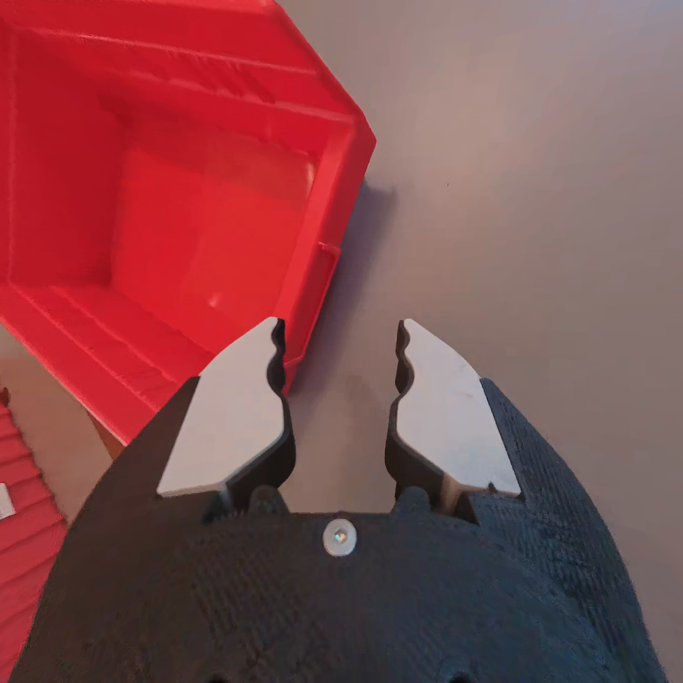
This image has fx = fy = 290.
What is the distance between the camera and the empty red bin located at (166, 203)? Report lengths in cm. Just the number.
27.6
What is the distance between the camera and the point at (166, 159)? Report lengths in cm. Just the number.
26.9
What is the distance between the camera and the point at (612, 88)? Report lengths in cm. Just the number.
13.5
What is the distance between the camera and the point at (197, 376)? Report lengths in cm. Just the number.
9.0
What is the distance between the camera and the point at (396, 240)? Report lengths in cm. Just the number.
18.7
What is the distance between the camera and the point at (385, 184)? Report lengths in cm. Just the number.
18.6
